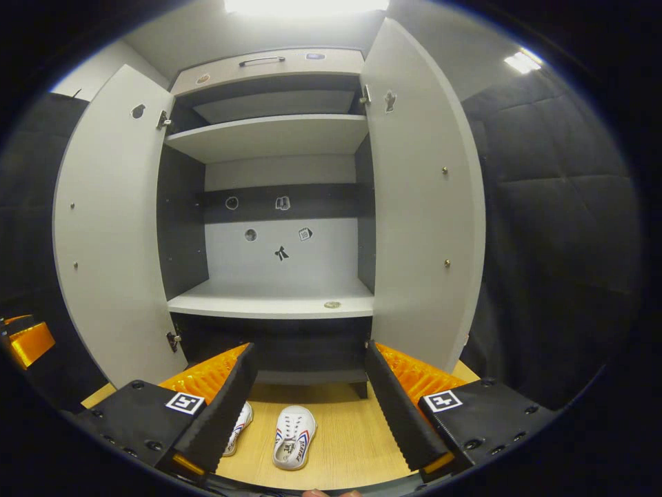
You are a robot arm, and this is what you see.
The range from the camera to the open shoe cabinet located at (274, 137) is 486 mm.
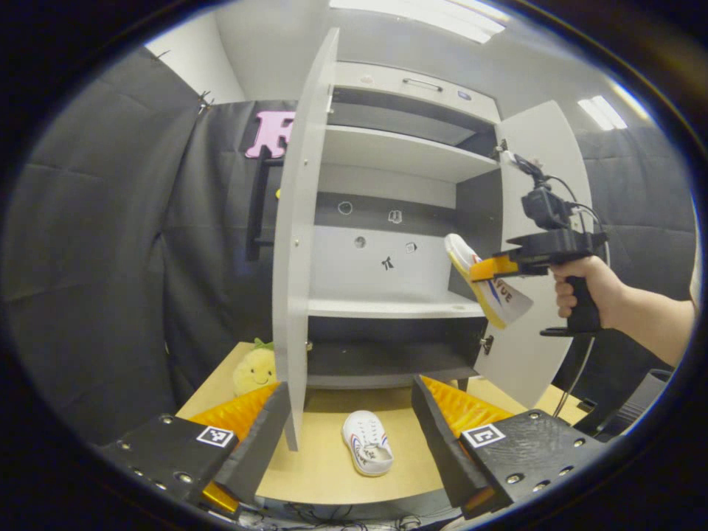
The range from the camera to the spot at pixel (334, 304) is 557 mm.
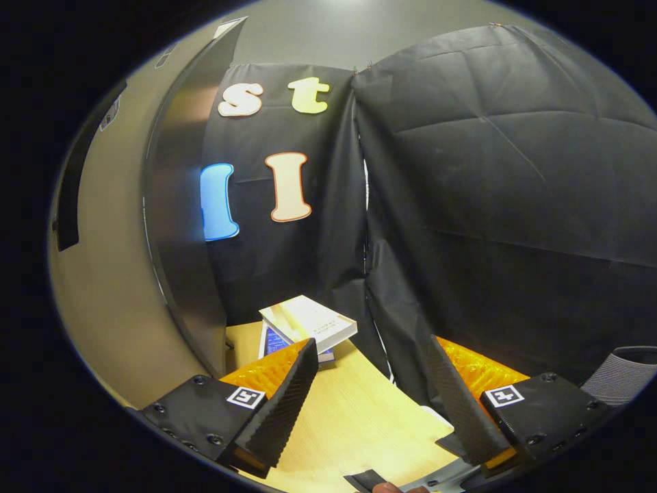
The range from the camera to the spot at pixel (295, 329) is 524 mm.
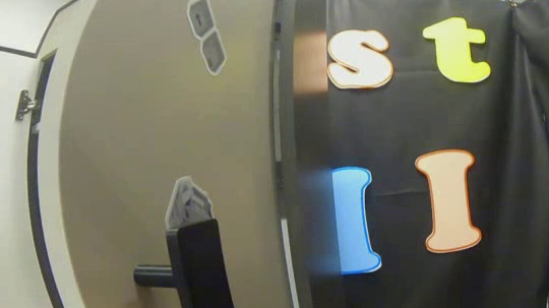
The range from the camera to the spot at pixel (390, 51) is 860 mm.
